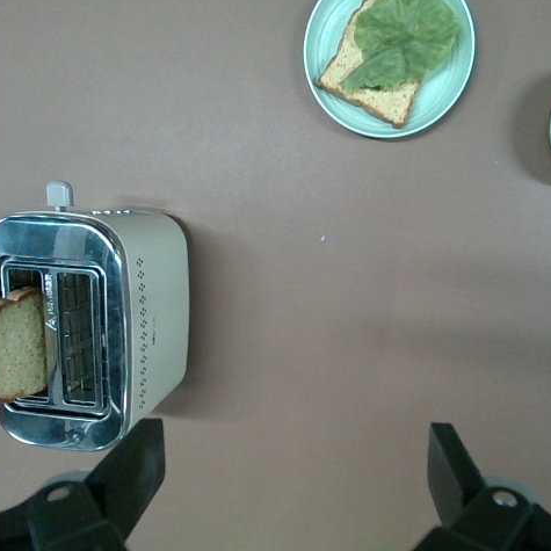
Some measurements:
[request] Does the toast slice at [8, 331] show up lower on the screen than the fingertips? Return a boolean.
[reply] False.
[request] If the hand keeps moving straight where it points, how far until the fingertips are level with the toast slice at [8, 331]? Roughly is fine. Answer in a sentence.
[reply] Looking down the gripper's axis, the fingertips are behind the toast slice at [8, 331] by 26cm.
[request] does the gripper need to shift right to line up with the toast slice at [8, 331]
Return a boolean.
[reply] False
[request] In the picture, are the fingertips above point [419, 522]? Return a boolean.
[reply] True.
